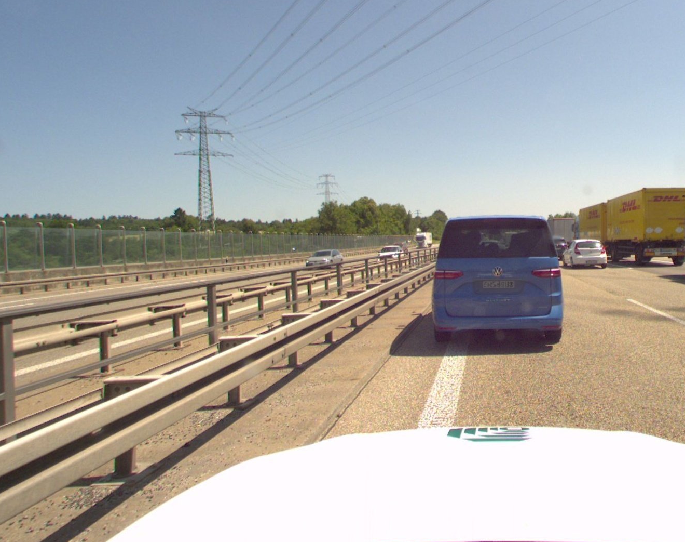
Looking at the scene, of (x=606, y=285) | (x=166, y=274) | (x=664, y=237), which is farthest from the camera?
(x=166, y=274)

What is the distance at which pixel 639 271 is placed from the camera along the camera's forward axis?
64.2ft

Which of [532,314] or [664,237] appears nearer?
[532,314]

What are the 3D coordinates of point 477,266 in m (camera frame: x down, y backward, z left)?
(-0.04, -6.68, -1.85)

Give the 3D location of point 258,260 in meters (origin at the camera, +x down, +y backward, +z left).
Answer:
(-1.18, -56.07, 7.80)

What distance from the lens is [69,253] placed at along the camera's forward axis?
34180 mm

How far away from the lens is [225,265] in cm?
4767

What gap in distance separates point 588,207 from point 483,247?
108 ft

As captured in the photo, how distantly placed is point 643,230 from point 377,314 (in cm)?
1942

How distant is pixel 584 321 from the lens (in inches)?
329

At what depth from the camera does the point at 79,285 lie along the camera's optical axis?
34.4 meters

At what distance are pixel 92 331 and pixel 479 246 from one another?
15.9 ft

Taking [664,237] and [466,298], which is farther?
[664,237]

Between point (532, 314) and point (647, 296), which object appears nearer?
point (532, 314)

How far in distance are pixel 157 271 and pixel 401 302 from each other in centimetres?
3006

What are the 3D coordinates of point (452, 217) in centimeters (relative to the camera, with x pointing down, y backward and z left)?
(-74, -703, -158)

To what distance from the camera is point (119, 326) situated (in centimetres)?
692

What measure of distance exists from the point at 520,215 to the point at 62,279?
2958 cm

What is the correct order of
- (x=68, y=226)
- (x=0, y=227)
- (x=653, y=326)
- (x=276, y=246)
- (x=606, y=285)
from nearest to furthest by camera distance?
(x=653, y=326) < (x=606, y=285) < (x=0, y=227) < (x=68, y=226) < (x=276, y=246)

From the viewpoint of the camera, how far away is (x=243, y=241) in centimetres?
5328

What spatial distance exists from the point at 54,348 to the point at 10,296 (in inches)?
992

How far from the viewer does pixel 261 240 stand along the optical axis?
57119 millimetres

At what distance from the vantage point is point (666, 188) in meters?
22.3
